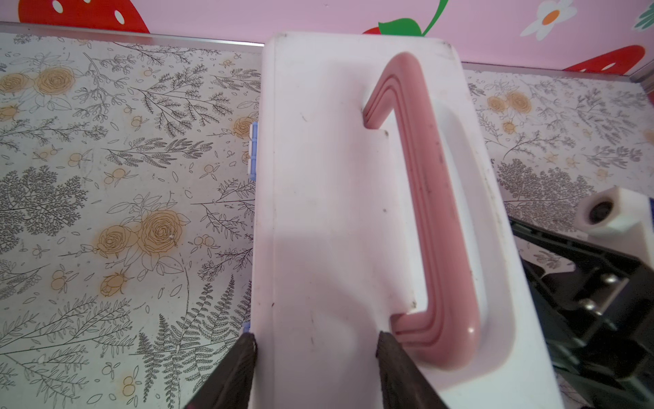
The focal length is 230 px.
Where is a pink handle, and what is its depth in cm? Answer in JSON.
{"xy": [439, 333], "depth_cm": 7.3}
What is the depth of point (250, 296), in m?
0.219
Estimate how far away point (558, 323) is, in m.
0.130
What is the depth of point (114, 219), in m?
0.227
